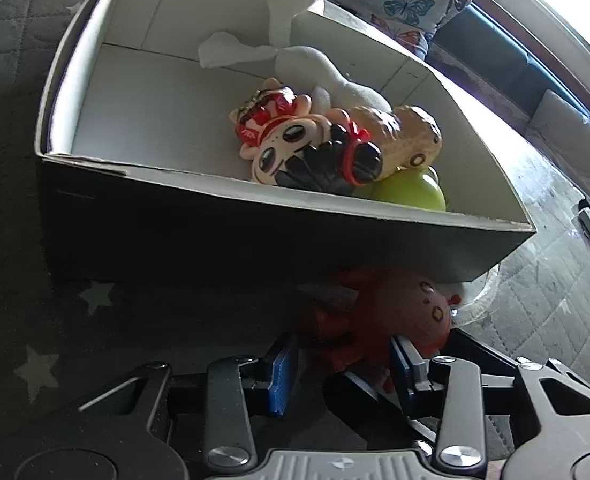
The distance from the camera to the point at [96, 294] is 154 millimeters.
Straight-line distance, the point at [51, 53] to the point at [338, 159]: 216 millimeters.
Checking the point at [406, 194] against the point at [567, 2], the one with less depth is the point at [406, 194].
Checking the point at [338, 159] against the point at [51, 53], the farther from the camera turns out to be the point at [51, 53].
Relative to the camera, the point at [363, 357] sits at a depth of 163 millimeters.
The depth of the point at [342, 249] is 173 millimeters.
